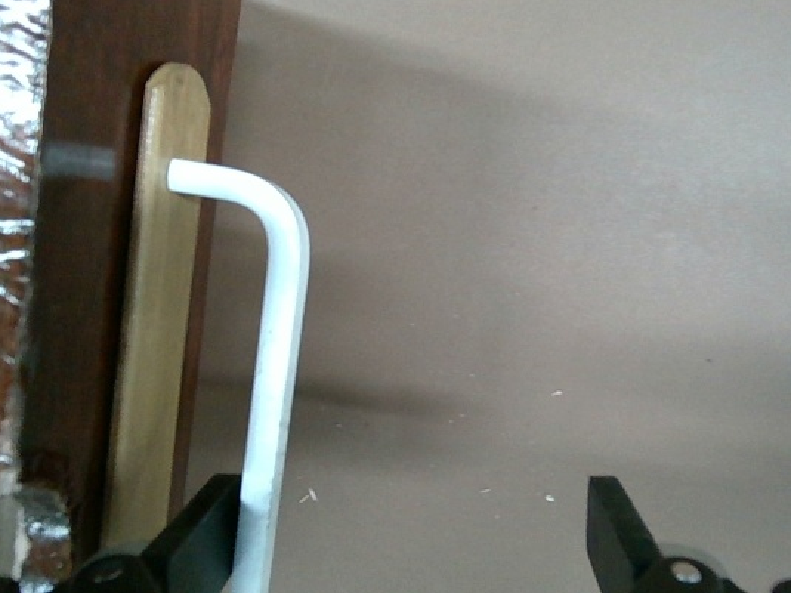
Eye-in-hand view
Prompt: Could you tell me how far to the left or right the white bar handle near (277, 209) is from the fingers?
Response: About 1.1 inches left.

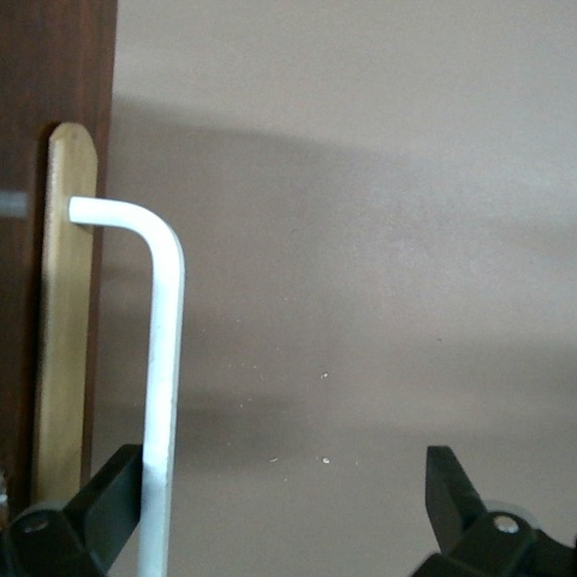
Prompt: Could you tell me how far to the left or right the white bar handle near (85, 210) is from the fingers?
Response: About 2.2 inches left.

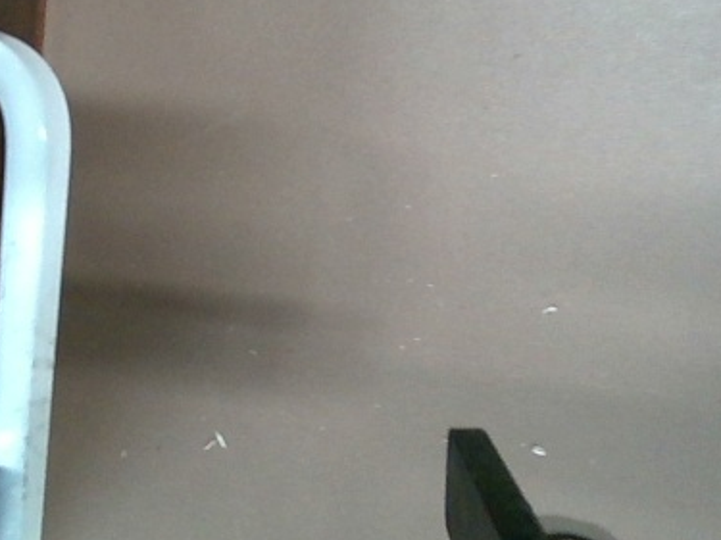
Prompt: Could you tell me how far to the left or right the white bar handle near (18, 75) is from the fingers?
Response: About 1.3 inches left.

